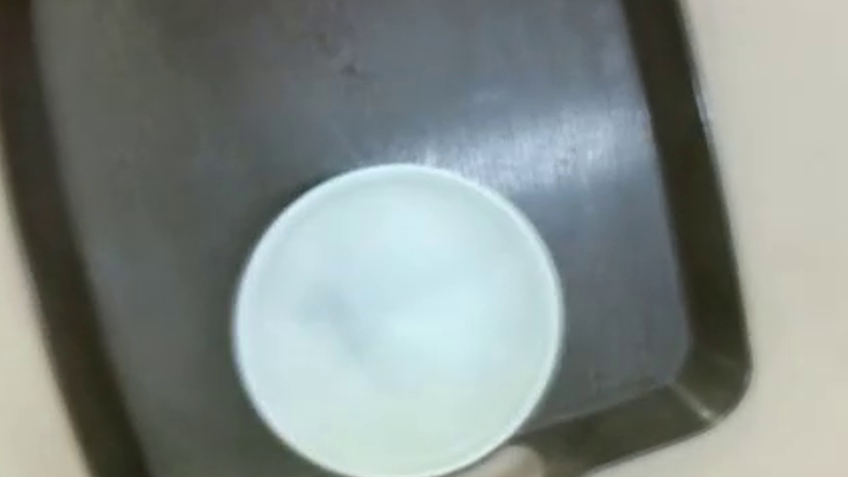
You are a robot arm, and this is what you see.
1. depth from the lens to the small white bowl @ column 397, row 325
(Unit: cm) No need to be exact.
30 centimetres.
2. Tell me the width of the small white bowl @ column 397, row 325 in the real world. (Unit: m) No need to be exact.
0.11 metres.
